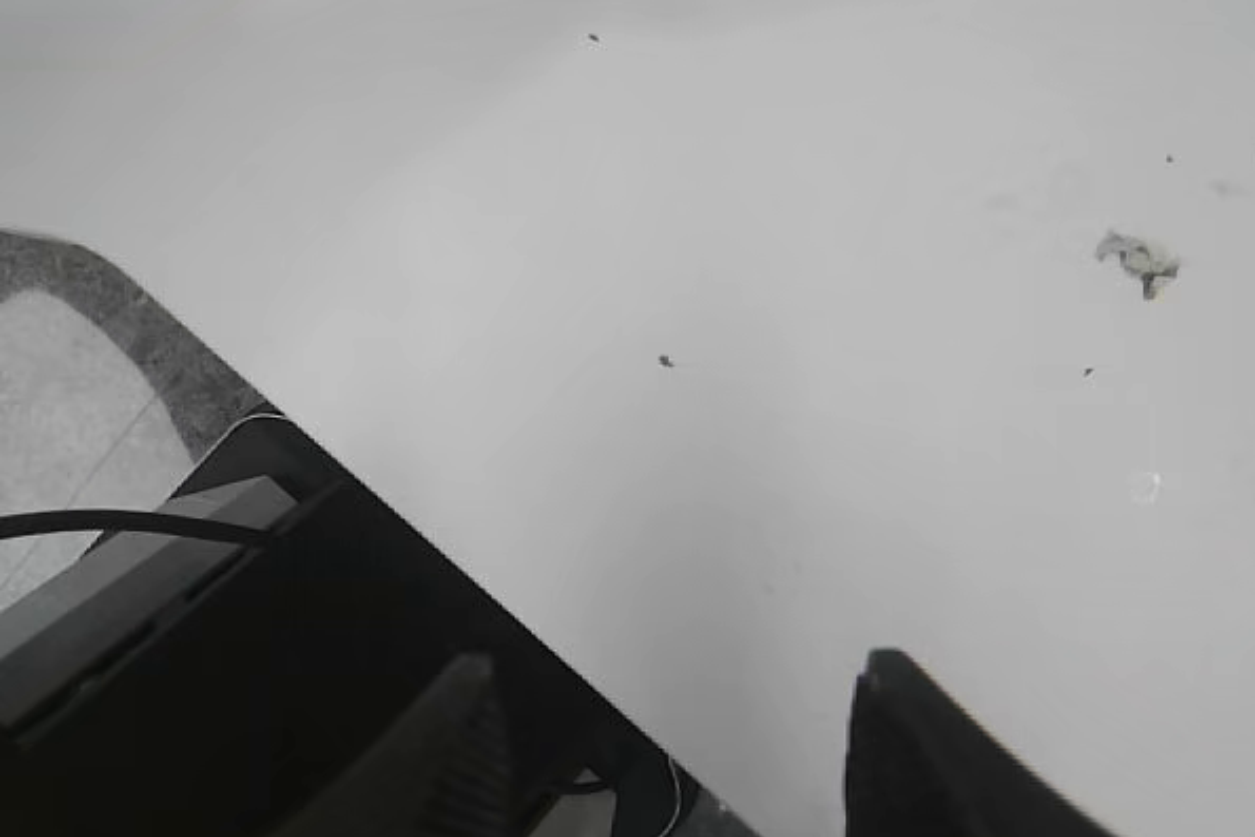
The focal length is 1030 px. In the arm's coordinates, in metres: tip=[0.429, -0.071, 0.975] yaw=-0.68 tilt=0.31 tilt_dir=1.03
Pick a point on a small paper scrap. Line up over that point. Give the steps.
Small paper scrap: at (1140, 260)
Where the gripper would land: (684, 474)
Gap right in the picture ≈ 0.133 m
Gap up in the picture ≈ 0.063 m
Picture right, in the arm's axes = (cos(yaw), sin(yaw)) = (cos(-0.68), sin(-0.68)) = (0.778, -0.629)
Picture up, in the arm's axes = (-sin(yaw), cos(yaw)) = (0.629, 0.778)
Move = gap right × picture right + gap up × picture up = 0.133 × (0.778, -0.629) + 0.063 × (0.629, 0.778) = (0.143, -0.035) m
New position = tip + move = (0.429, -0.071) + (0.143, -0.035) = (0.572, -0.106) m
Length of the move = √(0.143² + (-0.035)²) = 0.147 m
Lined up before the move (within 0.02 m)? 0.147 ≥ 0.02, so no
